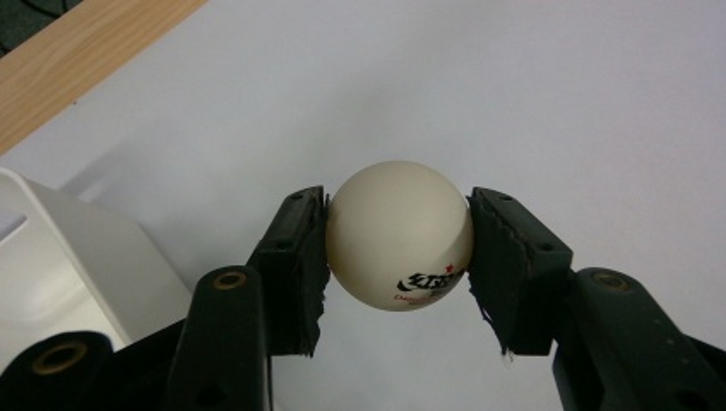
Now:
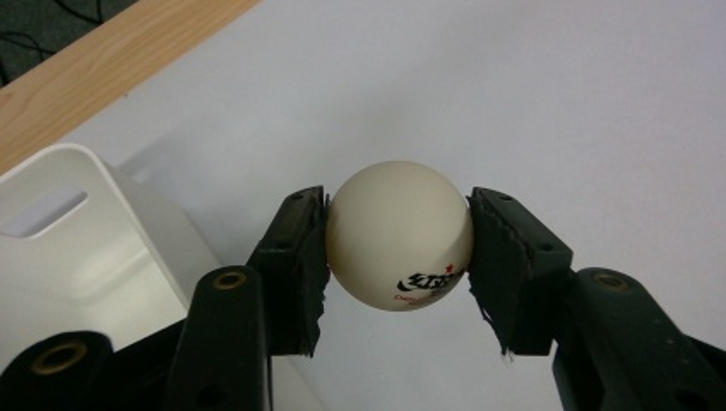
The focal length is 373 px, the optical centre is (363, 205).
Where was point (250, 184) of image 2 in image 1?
[211, 194]
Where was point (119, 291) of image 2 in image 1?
[74, 315]
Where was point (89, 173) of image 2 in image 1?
[22, 196]
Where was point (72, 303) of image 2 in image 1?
[22, 331]
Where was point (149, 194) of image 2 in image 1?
[95, 213]
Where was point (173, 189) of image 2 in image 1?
[130, 202]
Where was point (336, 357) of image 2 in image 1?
[306, 374]
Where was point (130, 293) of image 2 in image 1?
[87, 316]
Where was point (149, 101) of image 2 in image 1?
[101, 109]
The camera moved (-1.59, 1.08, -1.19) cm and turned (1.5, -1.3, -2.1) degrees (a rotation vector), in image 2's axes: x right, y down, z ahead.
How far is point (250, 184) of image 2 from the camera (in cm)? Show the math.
In image 1: (211, 194)
Lens distortion: small
With the camera's turn undone = (211, 194) rotated by (-1.5, 1.3, 2.1) degrees = (221, 198)
Disparity in x = 221 − 250 = -29 px
Pixels from centre = 221 − 363 = -142 px
Depth = (focal length × move right − pixels from centre × move ahead) ÷ disparity = (373 × (-1.59) − (-142) × (-1.19)) ÷ (-29) = (-593.07 − 168.98) ÷ (-29) = -762.05 ÷ (-29) = 26.3 cm
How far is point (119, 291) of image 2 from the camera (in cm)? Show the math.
In image 1: (74, 315)
Lens distortion: small
With the camera's turn undone = (74, 315) rotated by (-1.5, 1.3, 2.1) degrees = (81, 313)
Disparity in x = 81 − 119 = -38 px
Pixels from centre = 81 − 363 = -282 px
Depth = (focal length × move right − pixels from centre × move ahead) ÷ disparity = (373 × (-1.59) − (-282) × (-1.19)) ÷ (-38) = (-593.07 − 335.58) ÷ (-38) = -928.65 ÷ (-38) = 24.4 cm
